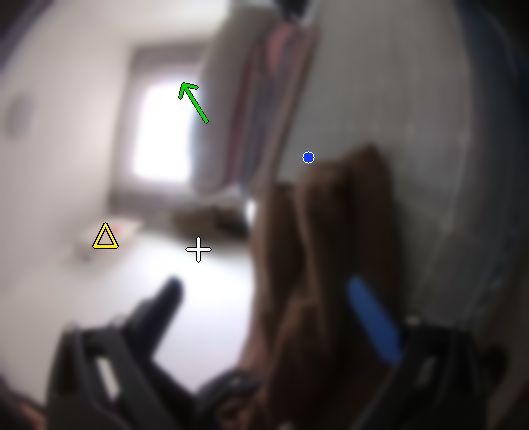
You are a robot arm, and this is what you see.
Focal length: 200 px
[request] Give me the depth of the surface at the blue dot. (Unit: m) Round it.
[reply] 0.5 m.
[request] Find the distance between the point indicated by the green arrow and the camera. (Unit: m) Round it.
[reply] 2.2 m.
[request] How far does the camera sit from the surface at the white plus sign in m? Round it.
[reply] 2.4 m.
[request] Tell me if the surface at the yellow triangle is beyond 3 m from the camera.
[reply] No.
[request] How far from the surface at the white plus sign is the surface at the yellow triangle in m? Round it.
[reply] 1.1 m.
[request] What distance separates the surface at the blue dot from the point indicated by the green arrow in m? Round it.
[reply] 2.7 m.
